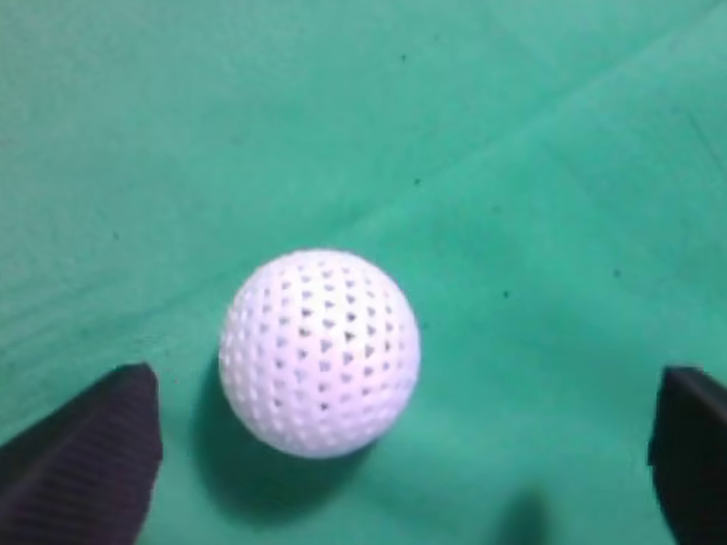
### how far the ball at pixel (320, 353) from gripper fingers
2.0 cm

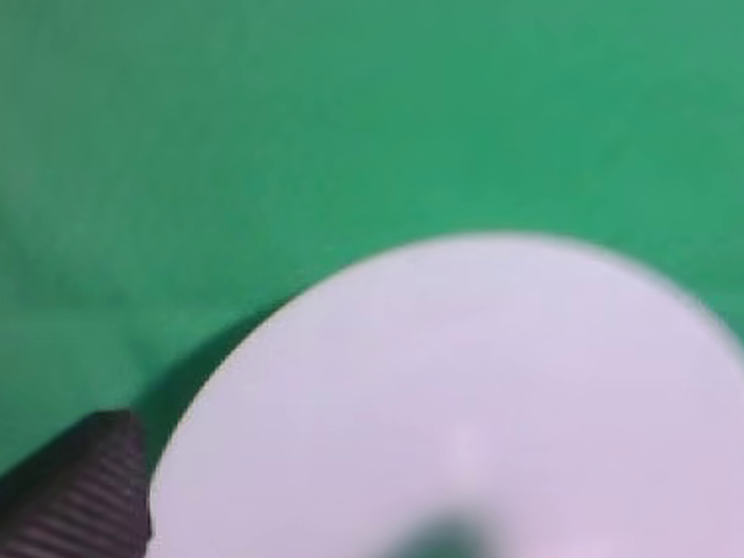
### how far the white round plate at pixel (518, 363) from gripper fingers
6.6 cm

